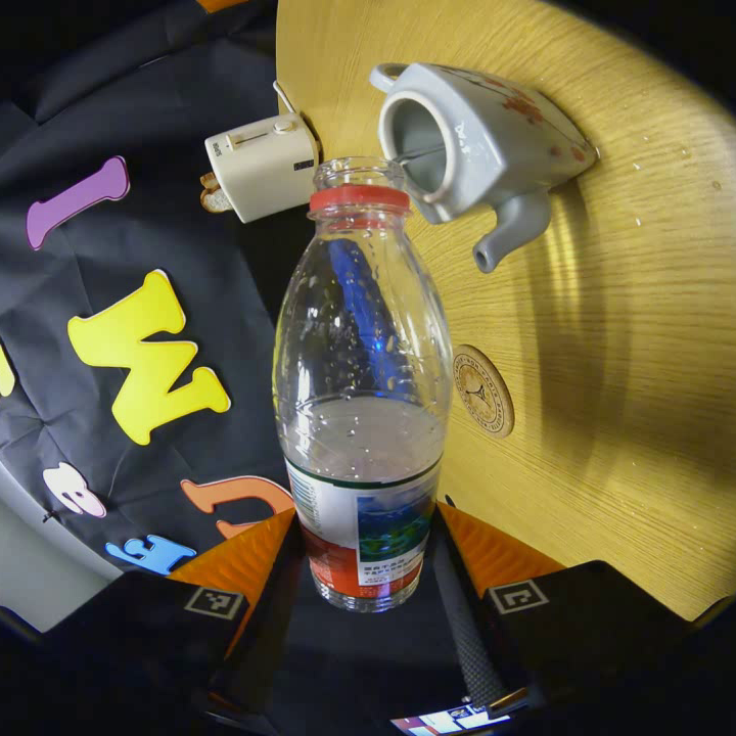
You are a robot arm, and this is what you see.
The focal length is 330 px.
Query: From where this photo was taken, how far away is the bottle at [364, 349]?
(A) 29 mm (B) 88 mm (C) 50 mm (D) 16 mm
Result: B
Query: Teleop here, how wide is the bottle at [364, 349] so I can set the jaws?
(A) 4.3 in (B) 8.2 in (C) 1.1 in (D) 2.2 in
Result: D
